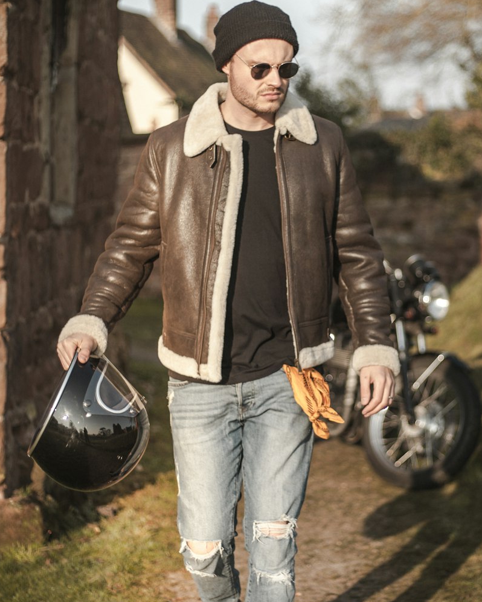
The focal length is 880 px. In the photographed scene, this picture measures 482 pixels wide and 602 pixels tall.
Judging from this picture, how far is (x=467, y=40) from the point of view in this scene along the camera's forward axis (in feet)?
47.6

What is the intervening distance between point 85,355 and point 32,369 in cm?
181

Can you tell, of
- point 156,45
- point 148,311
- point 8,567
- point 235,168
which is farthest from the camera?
point 156,45

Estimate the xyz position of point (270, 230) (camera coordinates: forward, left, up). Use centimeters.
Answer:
(278, -9, 22)

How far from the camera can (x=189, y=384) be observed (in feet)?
9.17

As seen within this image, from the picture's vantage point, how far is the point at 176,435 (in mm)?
2819

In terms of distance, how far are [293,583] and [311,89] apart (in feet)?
42.1

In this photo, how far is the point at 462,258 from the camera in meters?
12.8

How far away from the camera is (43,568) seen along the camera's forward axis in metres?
3.92

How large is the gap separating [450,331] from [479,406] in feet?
13.6

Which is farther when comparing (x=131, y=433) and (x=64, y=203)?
(x=64, y=203)

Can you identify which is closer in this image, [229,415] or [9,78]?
[229,415]

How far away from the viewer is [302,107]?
292 cm

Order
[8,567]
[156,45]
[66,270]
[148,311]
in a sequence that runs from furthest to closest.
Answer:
[156,45] → [148,311] → [66,270] → [8,567]

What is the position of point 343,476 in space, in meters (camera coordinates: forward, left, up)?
(5.50, -0.64, -1.10)

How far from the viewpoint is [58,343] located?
2823 millimetres

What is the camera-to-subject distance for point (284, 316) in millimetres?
2789

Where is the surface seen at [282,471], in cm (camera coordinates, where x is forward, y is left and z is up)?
(274, -13, -53)

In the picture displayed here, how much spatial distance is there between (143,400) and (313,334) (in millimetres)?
652

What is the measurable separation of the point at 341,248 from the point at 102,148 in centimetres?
338

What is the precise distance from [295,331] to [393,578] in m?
1.83

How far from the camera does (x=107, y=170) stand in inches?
243

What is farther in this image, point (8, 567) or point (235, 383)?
point (8, 567)
